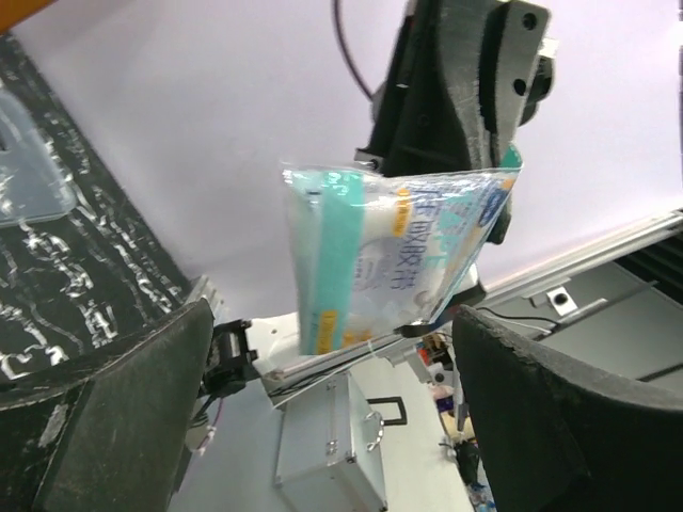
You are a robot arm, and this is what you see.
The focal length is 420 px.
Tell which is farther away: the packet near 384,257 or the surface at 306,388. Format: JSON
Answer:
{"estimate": "surface at 306,388"}
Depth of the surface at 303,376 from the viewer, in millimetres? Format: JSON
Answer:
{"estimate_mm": 908}
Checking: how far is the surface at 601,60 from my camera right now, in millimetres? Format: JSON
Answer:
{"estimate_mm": 679}
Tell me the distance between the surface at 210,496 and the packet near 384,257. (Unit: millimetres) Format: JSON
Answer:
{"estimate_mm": 589}
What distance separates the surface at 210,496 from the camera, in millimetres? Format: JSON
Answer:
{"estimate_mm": 578}
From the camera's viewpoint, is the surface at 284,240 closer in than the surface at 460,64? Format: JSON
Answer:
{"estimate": false}
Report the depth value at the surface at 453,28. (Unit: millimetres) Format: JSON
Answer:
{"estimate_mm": 183}
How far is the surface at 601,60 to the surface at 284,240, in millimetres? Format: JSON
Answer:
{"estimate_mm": 623}
